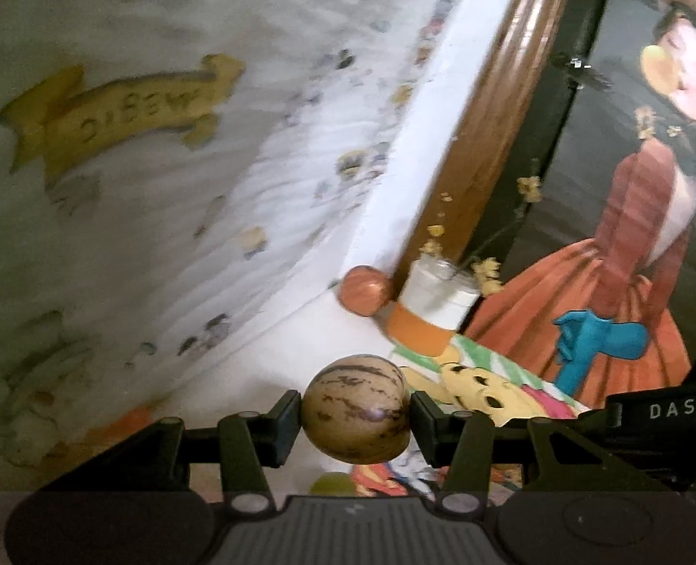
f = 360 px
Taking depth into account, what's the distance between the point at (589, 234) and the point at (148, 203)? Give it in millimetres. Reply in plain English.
Measured in 3D, the distance from the point at (589, 234) to the point at (148, 203) is 766 millimeters.

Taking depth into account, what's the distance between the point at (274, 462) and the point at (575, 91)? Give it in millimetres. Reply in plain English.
Measured in 3D, the distance from the point at (274, 462) to the point at (575, 91) is 820 millimeters.

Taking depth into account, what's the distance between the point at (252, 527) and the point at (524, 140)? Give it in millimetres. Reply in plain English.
Measured in 3D, the distance from the point at (252, 527) to the point at (524, 140) is 753 millimeters.

